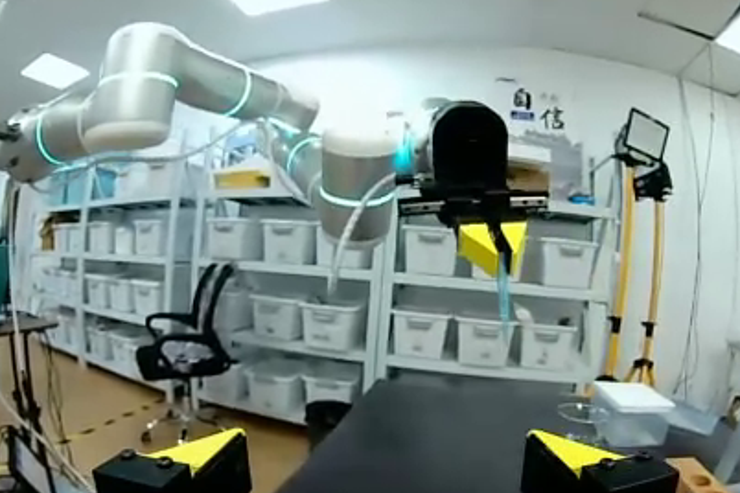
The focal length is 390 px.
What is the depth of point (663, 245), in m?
2.054
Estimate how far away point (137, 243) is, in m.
2.290
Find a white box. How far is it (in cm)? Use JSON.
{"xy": [420, 330], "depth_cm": 189.8}
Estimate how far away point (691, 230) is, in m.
2.002
